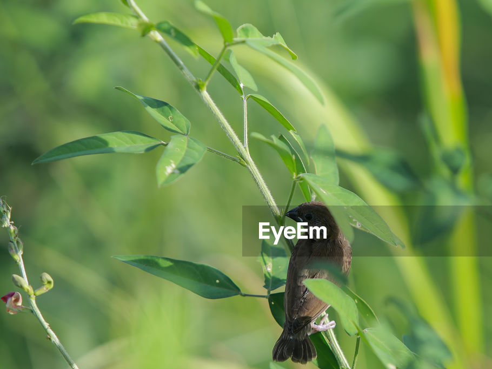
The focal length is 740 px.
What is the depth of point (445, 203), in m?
0.399
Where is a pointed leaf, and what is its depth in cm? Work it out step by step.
Location: (101, 146)
Opposite edges: (31, 163), (160, 139)
Apparent span = sqrt((160 - 31)^2 + (163 - 139)^2) = 131 px
Real span: about 8.5 cm
Depth = focal length * real span / apparent span = 740 * 8.5 / 131 = 48.0 cm
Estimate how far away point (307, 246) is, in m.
0.567
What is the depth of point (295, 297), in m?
0.566
